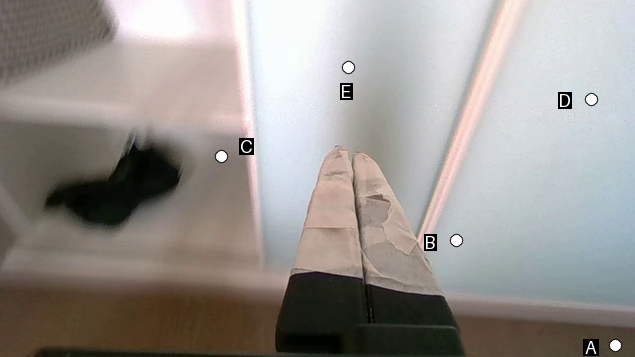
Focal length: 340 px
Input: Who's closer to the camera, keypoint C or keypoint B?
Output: keypoint B
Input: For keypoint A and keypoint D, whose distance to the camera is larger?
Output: keypoint A
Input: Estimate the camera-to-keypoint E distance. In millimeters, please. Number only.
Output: 602
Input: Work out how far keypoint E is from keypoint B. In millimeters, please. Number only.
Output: 478
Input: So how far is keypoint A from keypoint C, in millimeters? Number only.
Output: 1445
